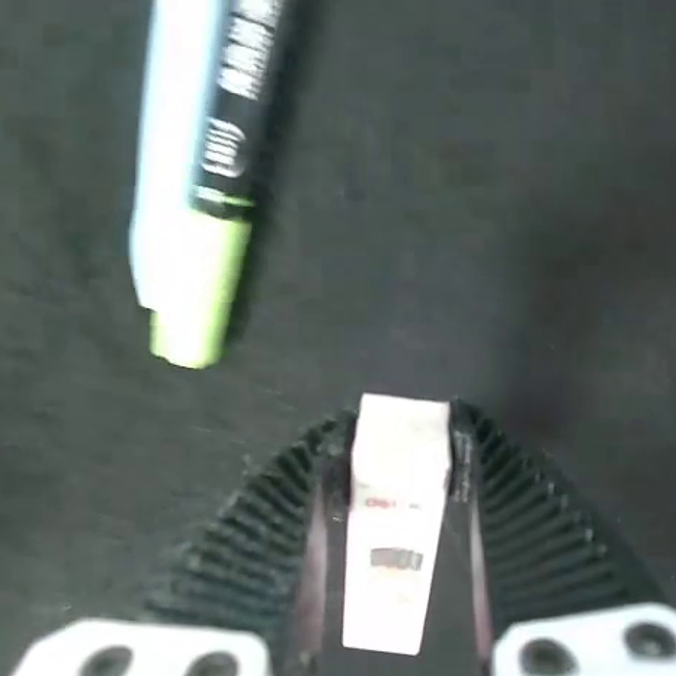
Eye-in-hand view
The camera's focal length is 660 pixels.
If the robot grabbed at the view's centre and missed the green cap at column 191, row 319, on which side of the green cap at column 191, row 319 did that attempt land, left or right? Right
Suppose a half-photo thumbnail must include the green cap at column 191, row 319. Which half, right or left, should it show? Left
